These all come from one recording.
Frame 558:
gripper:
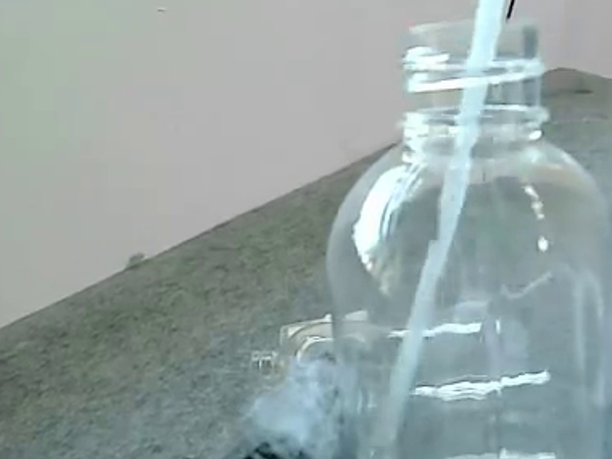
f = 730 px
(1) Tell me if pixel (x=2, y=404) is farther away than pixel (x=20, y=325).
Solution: no
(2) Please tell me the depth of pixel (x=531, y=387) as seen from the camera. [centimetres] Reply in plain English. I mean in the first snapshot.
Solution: Pixel (x=531, y=387) has a depth from the camera of 10.6 cm.
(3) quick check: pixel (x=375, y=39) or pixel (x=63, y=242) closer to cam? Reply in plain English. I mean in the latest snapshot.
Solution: When pixel (x=375, y=39) and pixel (x=63, y=242) are compared by distance to the camera, the closer is pixel (x=63, y=242).
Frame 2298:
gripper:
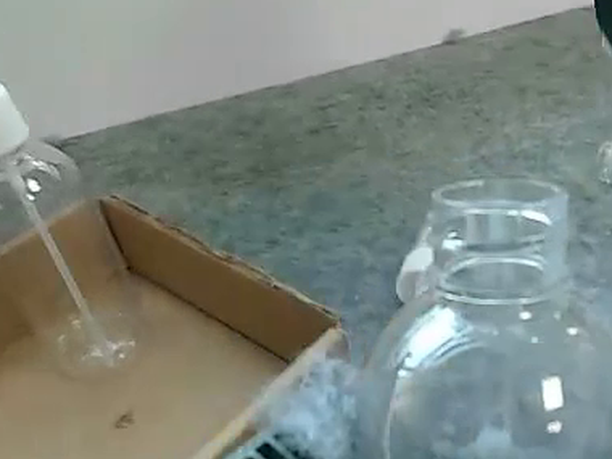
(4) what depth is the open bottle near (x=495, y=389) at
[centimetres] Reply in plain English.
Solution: The open bottle near (x=495, y=389) has a depth from the camera of 10.0 cm.
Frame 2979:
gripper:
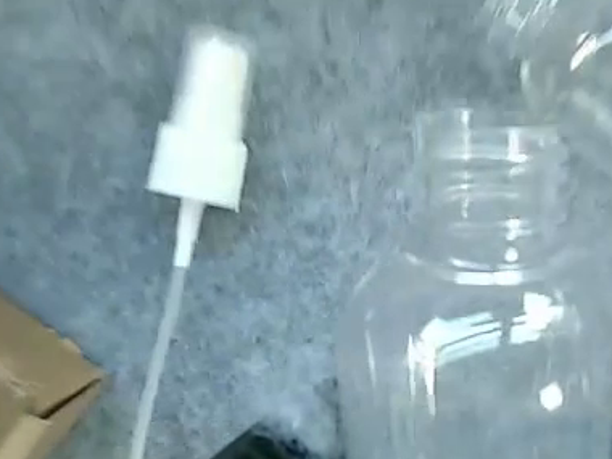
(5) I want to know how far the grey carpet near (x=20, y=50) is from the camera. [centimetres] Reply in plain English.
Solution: The grey carpet near (x=20, y=50) appears at a camera distance of 20.5 cm.
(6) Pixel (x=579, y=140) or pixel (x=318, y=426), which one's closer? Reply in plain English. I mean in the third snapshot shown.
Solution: Of pixel (x=318, y=426) and pixel (x=579, y=140), the one in front from the camera's view is pixel (x=318, y=426).
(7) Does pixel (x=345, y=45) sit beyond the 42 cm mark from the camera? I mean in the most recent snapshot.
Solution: no
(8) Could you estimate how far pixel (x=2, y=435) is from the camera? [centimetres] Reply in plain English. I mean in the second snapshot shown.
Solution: Measured from the camera, pixel (x=2, y=435) is 28.7 cm away.
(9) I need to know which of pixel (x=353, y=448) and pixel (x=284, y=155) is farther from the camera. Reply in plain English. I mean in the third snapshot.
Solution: Of pixel (x=353, y=448) and pixel (x=284, y=155), the more distant from the viewpoint is pixel (x=284, y=155).
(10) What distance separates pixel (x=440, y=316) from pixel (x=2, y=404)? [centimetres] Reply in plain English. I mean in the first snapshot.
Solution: The Euclidean distance from pixel (x=440, y=316) to pixel (x=2, y=404) measures 35.0 cm.
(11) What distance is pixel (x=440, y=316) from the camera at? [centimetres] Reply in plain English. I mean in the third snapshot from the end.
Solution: Pixel (x=440, y=316) sits 10.8 cm from the camera.
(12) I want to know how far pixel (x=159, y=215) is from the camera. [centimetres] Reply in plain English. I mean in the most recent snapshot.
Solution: Pixel (x=159, y=215) has a depth from the camera of 20.5 cm.
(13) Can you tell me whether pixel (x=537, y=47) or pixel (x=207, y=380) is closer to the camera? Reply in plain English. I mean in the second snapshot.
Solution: Checking pixel (x=537, y=47) against pixel (x=207, y=380), the one with less depth is pixel (x=207, y=380).
